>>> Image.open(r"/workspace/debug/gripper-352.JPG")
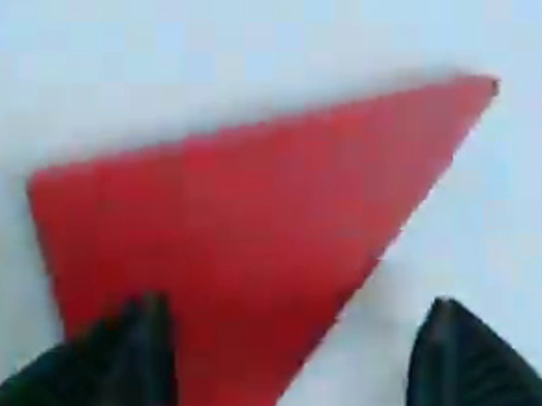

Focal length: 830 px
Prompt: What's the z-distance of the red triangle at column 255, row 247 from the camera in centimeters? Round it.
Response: The camera is 13 cm from the red triangle at column 255, row 247.

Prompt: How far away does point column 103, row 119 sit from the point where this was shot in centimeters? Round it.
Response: Close to 12 cm.

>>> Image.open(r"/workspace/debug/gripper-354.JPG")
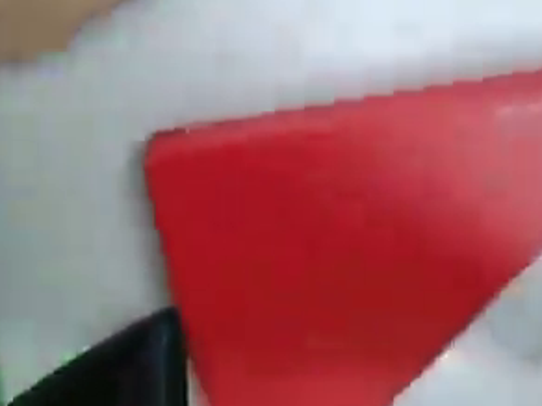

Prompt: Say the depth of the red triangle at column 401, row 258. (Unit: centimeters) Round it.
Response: Somewhere near 11 cm.

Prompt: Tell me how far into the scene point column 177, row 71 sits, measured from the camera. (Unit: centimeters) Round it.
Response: The camera is 11 cm from point column 177, row 71.

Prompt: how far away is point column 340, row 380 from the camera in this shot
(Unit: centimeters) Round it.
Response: The camera is 12 cm from point column 340, row 380.

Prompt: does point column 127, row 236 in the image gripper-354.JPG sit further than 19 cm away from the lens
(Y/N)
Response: N

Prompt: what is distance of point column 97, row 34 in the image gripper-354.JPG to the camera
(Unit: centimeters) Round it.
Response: 10 cm, roughly.

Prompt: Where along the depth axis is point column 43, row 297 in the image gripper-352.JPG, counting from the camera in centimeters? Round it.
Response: 13 cm, roughly.

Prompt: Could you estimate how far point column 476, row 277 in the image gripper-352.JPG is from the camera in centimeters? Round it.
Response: The camera is 13 cm from point column 476, row 277 in the image gripper-352.JPG.

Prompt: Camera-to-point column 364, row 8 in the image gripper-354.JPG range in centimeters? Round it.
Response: The depth is 10 cm.

